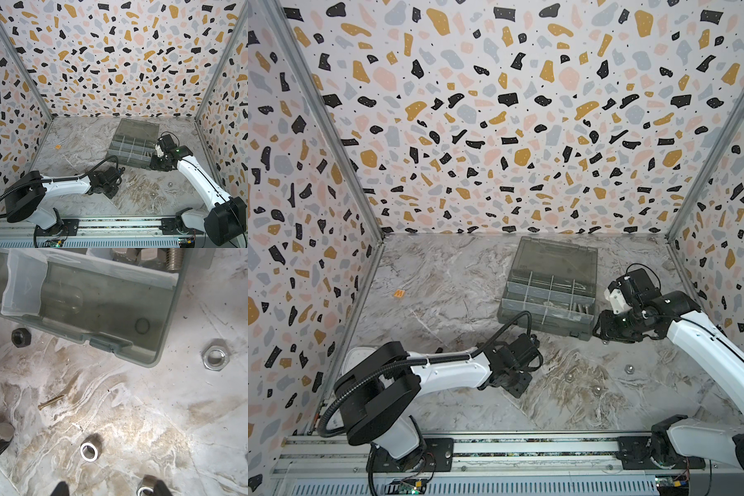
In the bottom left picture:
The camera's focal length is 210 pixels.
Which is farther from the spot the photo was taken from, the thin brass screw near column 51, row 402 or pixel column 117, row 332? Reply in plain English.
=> The thin brass screw near column 51, row 402 is the more distant one.
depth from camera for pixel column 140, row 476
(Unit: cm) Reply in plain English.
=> It's 24.5 cm away.
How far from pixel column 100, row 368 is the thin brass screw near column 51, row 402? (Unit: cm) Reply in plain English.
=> About 7.9 cm, straight-line.
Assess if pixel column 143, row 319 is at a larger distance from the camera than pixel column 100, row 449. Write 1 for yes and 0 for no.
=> 0
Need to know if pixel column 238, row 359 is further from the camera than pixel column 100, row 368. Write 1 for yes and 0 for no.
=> 0
